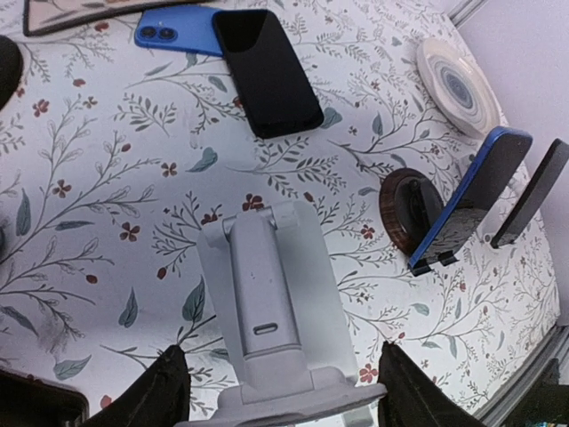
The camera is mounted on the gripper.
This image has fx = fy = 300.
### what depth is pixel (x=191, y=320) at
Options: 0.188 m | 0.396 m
0.188 m

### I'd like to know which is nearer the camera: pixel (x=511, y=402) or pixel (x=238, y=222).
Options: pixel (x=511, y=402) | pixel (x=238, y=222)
pixel (x=238, y=222)

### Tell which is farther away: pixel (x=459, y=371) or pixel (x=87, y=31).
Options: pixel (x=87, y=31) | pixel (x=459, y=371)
pixel (x=459, y=371)

